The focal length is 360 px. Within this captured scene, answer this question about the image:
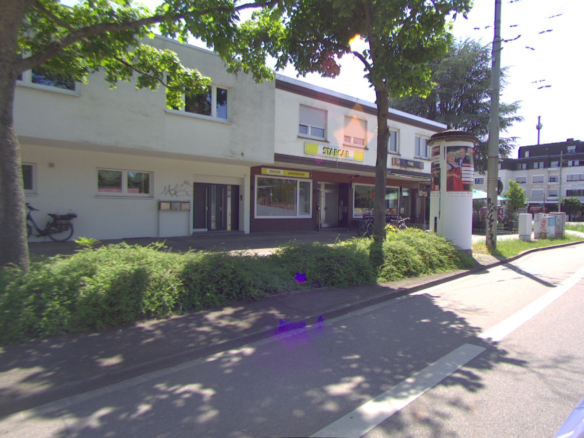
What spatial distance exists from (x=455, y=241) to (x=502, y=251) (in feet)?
12.7

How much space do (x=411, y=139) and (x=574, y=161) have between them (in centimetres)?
6550

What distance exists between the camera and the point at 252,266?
21.4 feet

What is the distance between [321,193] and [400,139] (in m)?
5.47

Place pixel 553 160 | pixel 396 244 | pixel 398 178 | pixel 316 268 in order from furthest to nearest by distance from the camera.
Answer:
pixel 553 160, pixel 398 178, pixel 396 244, pixel 316 268

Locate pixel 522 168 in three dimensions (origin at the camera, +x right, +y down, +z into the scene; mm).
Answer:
(48263, -10135, 73856)

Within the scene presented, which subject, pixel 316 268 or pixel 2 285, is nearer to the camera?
pixel 2 285

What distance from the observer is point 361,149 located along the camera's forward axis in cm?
1874

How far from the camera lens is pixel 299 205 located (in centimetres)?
1887

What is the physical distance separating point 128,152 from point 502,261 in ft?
42.9

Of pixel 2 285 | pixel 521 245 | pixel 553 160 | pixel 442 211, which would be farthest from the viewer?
pixel 553 160

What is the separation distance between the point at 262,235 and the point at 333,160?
16.2ft

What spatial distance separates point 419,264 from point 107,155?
1127 centimetres

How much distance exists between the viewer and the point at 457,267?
9.61m

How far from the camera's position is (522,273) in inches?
368

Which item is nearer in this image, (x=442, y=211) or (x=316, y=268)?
(x=316, y=268)

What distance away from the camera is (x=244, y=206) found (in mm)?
16815

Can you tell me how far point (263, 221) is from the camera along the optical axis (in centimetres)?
1757

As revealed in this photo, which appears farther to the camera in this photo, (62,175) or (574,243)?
(574,243)

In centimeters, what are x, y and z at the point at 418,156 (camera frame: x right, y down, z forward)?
(770, -364, 2173)

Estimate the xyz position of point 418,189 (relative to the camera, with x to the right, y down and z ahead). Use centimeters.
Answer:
(896, -197, 2528)

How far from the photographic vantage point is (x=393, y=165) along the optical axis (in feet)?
66.8

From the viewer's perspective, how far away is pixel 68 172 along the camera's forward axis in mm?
12649
